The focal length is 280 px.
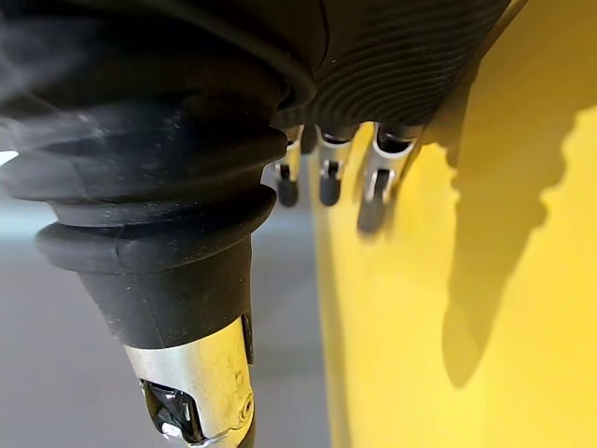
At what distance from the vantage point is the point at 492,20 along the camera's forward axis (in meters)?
0.069

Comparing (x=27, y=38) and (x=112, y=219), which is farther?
(x=112, y=219)

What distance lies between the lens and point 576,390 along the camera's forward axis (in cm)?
8.4

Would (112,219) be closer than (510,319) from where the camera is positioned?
Yes

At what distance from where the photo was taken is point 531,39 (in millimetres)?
93

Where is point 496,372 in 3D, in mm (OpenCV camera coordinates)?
(85, 57, 117)

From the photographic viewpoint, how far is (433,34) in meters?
0.070

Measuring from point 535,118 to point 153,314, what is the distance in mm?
134

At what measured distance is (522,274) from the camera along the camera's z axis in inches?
4.05

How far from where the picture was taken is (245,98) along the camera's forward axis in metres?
0.059

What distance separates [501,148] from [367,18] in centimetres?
8.0

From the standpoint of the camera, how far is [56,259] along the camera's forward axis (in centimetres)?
6.7

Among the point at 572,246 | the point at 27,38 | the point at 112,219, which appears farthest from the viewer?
the point at 572,246

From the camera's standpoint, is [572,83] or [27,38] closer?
[27,38]

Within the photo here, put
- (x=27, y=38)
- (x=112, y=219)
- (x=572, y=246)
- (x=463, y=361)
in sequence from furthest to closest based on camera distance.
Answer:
(x=463, y=361)
(x=572, y=246)
(x=112, y=219)
(x=27, y=38)

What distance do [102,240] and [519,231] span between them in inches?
5.14

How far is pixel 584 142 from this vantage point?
0.080 m

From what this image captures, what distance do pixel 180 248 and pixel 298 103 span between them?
48 mm

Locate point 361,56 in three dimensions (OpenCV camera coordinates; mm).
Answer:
(18, -47, 74)

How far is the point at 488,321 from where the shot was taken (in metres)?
0.120

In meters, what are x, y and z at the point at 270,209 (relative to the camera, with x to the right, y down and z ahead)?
(-0.006, -0.007, 0.077)

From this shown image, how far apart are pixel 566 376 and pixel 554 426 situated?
0.75 inches

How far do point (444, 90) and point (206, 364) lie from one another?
11.9cm
